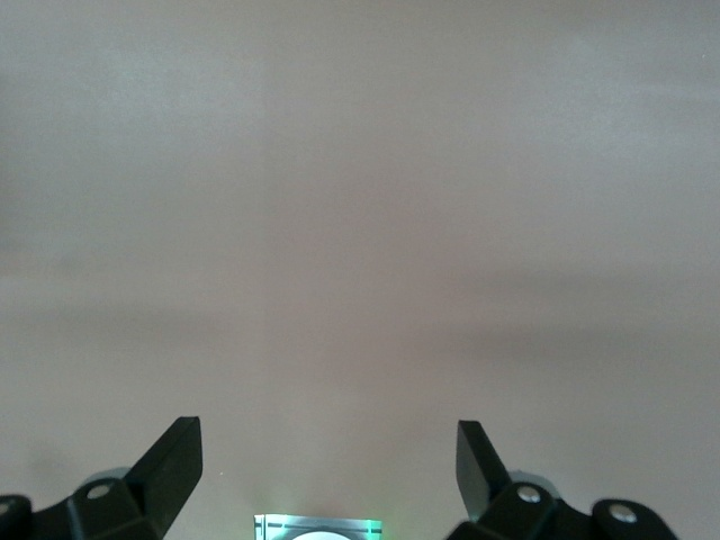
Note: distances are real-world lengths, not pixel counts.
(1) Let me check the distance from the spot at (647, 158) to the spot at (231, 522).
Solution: approx. 76.4 cm
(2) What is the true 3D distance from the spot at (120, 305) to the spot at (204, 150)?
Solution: approx. 23.7 cm
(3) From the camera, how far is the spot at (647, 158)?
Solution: approx. 52.7 cm
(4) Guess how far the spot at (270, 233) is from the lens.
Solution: approx. 55.3 cm
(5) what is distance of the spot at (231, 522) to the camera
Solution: approx. 65.3 cm
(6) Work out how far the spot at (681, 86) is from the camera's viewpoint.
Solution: approx. 50.8 cm
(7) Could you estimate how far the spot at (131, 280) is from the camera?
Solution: approx. 56.9 cm
